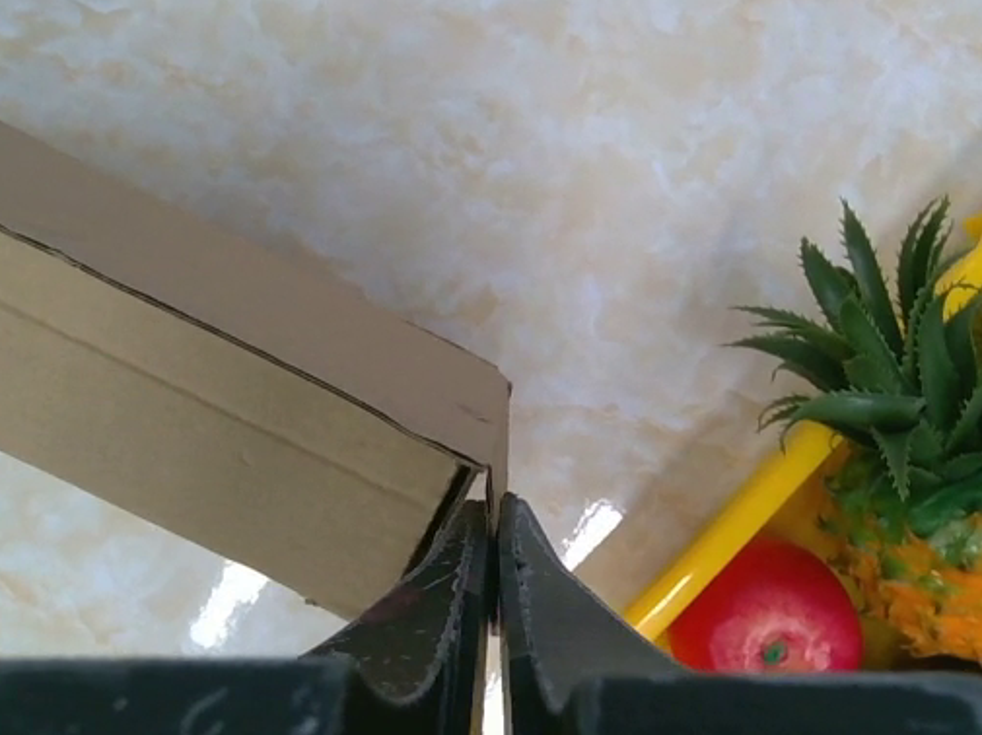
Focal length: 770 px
vertically in the picture, does the red apple at (769,615) go down or up to reach the box at (127,364)? Up
In this image, should the gripper shift left or right to narrow the gap between itself and the red apple at (769,615)? Right
The small pineapple at (951,502) needs to end up where the red apple at (769,615) is; how far left/right, up/down and forward/back should it go by the camera's axes? Roughly is fine. Left 6 cm, down 5 cm, forward 3 cm
Seen from the wrist camera, is moving the red apple at (769,615) toward the box at (127,364) a move to the right or to the left? Left
Relative to where the box at (127,364) is, is the red apple at (769,615) closer to the lens or farther from it? Farther
